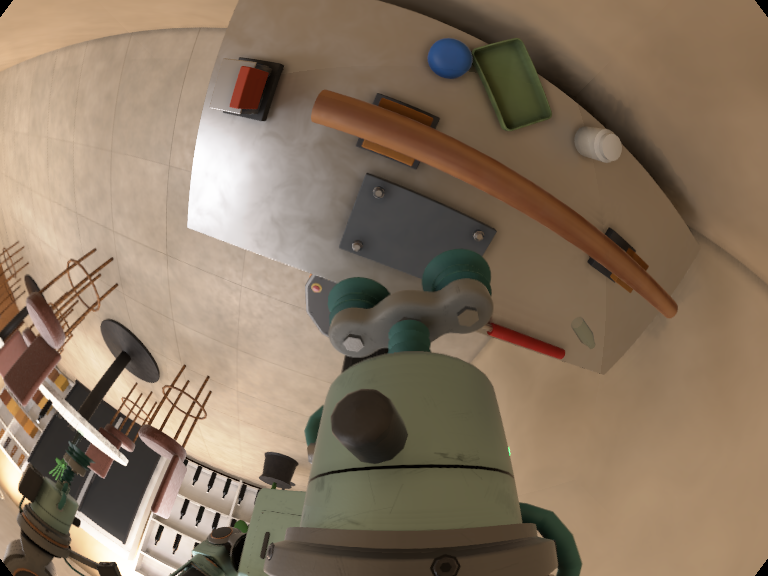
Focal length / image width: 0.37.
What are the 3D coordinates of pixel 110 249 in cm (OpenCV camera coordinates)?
(-211.7, -29.8, 144.8)

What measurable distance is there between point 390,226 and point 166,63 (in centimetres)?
162.5

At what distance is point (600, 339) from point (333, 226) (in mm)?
723

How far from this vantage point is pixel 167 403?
2.580m

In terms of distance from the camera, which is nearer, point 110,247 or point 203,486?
point 110,247

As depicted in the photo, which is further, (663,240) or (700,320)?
(700,320)

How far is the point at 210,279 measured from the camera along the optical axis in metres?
1.545

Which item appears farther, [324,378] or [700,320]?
[324,378]

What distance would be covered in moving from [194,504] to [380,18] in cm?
607.1

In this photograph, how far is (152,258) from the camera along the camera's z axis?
58.21 inches

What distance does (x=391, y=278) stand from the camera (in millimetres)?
531

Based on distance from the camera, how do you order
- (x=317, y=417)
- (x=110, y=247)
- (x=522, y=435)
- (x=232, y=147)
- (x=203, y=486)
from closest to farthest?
1. (x=317, y=417)
2. (x=232, y=147)
3. (x=522, y=435)
4. (x=110, y=247)
5. (x=203, y=486)

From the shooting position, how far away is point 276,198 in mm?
454

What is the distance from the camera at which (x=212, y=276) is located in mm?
1532

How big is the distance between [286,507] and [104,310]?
2899mm

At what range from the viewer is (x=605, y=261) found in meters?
0.348

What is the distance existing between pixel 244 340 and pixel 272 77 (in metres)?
1.827

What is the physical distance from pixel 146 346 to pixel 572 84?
3.274 meters

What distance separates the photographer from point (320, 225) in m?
0.480

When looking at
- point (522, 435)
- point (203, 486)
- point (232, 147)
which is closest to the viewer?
point (232, 147)

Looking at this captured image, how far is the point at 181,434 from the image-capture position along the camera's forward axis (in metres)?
3.097

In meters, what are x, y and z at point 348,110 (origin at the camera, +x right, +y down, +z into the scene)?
(-0.039, -0.196, 0.268)

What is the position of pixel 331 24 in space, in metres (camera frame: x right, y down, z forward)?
(-0.080, -0.400, 0.293)
